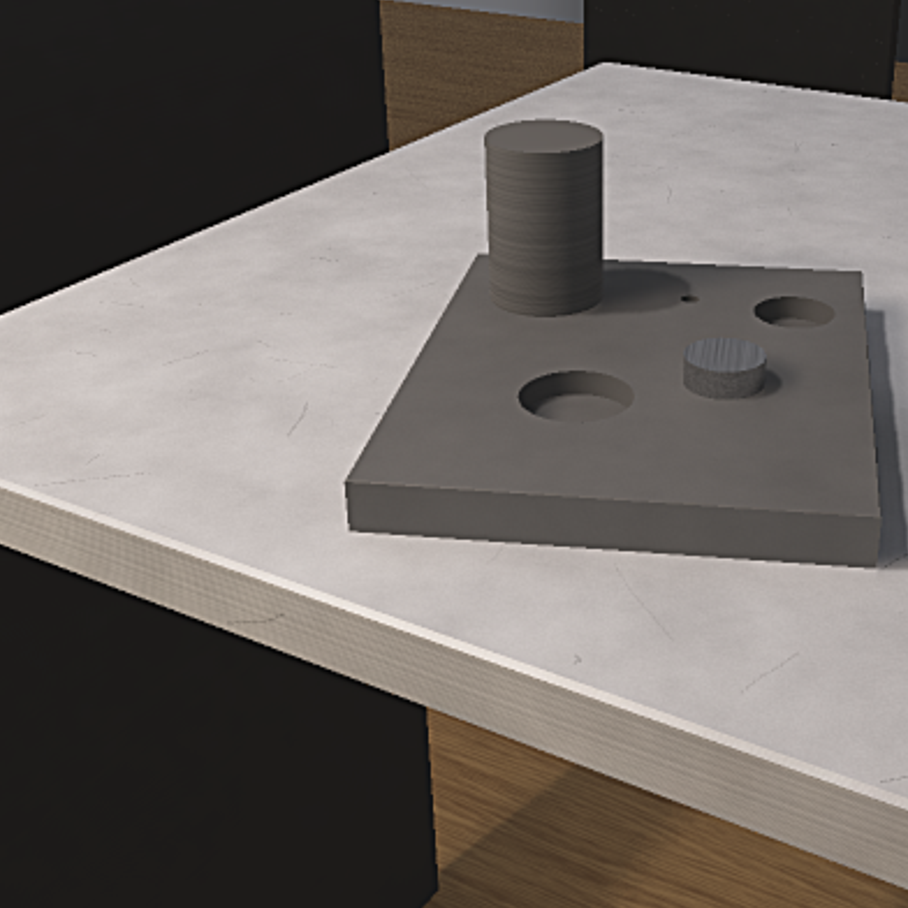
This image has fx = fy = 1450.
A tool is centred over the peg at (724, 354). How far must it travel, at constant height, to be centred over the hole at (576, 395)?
0.057 m
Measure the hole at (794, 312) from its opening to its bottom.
0.010 m
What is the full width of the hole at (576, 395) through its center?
0.043 m
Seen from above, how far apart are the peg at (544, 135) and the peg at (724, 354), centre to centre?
0.111 m
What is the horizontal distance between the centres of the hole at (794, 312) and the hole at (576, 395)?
0.120 m
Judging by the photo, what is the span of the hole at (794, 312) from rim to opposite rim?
0.034 m
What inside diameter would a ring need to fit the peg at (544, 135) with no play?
0.049 m
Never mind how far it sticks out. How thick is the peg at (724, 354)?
0.031 m
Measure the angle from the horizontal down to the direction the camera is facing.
28°
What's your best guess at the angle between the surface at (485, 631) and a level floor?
0°
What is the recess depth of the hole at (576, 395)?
0.010 m
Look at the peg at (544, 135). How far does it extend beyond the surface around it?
0.070 m
